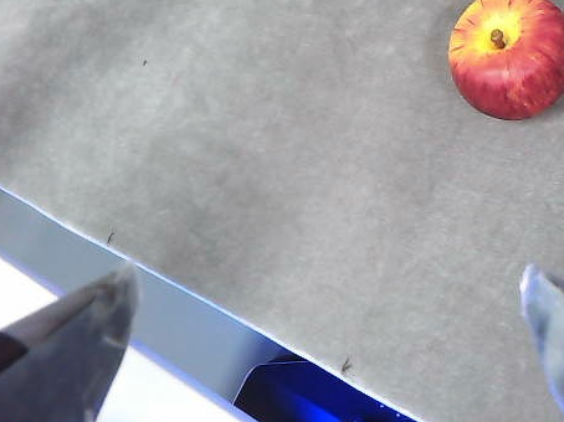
end effector line-up move for the apple at [512, 50]: 98 mm to the right and 24 mm up
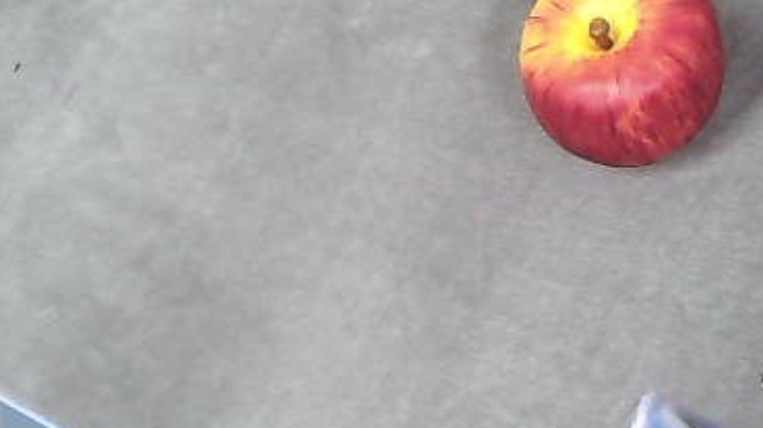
end effector line-up move for the apple at [623, 56]: 101 mm to the right and 17 mm up
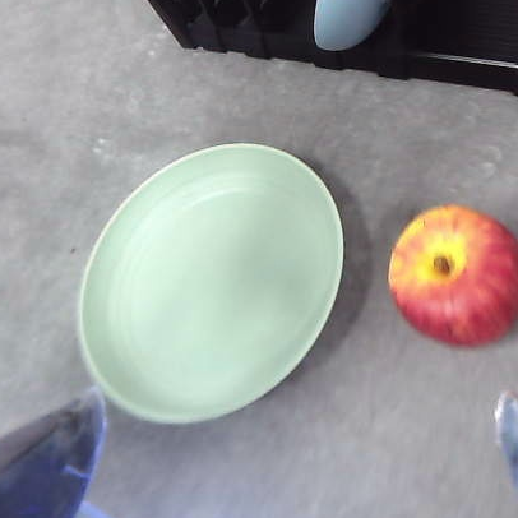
end effector line-up move for the rack at [491, 41]: 128 mm to the right and 93 mm up
